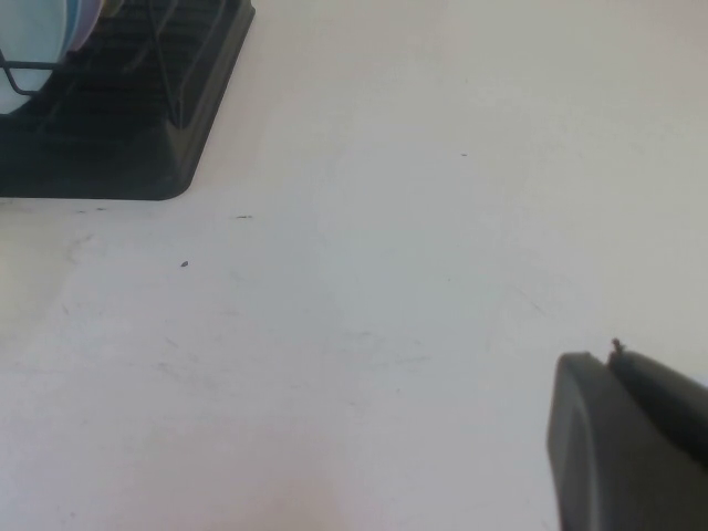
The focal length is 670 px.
**From where this photo was taken, how far away is the surface at column 220, row 74?
a. 272 millimeters b. 471 millimeters**
b. 471 millimeters

**From where this photo was taken, how far away is the surface at column 393, row 328?
a. 631 millimeters b. 299 millimeters c. 141 millimeters**
b. 299 millimeters

**From where this photo was taken, how far away is the surface at column 466, row 444?
a. 418 millimeters b. 252 millimeters c. 152 millimeters d. 693 millimeters**
b. 252 millimeters

